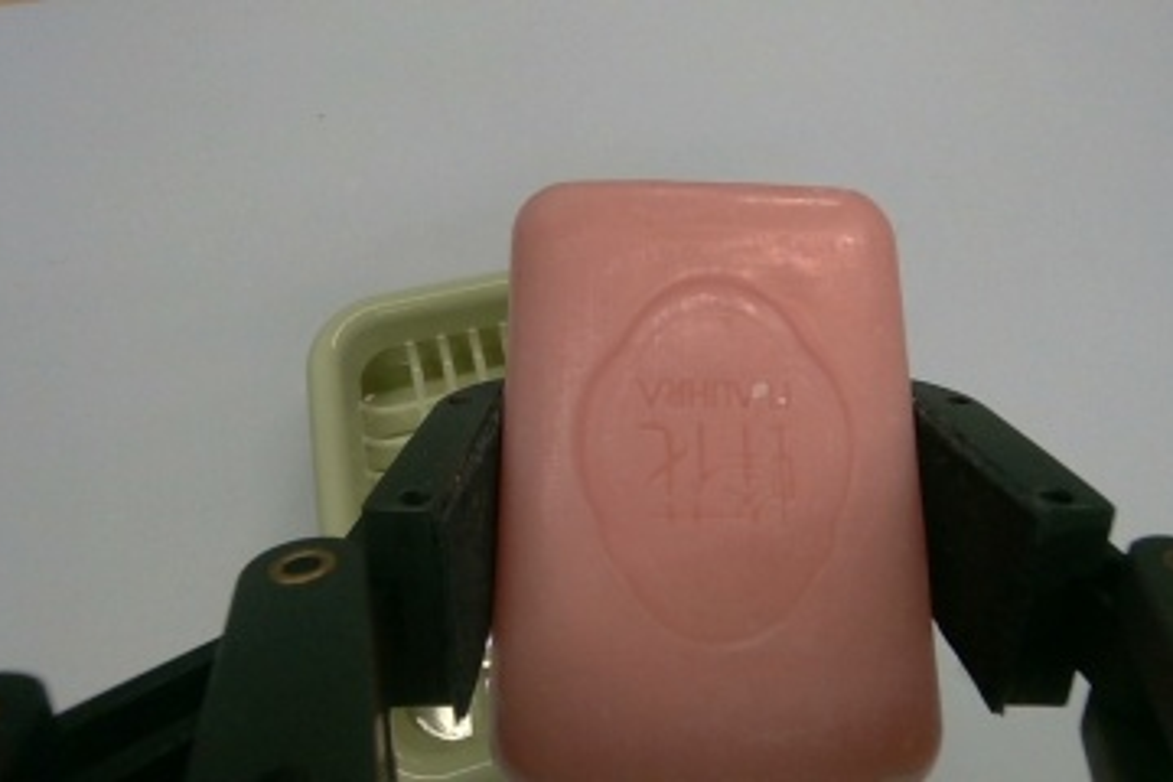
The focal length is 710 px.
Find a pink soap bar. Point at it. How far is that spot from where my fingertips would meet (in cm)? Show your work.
Where the fingertips would meet: pixel (689, 431), depth ≈ 11.2 cm
Pink soap bar: pixel (715, 623), depth ≈ 7.6 cm
Forward = object depth - fingertip depth = 7.6 - 11.2 = -3.6 cm
Right of the fingertips ≈ -0.1 cm
Down from the fingertips ≈ 1.9 cm
Total distance = √(forward² + right² + down²) = √((-3.6)² + (-0.1)² + 1.9²) = 4.1 cm
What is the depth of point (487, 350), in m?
0.199
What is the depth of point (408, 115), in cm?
25.9
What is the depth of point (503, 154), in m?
0.254
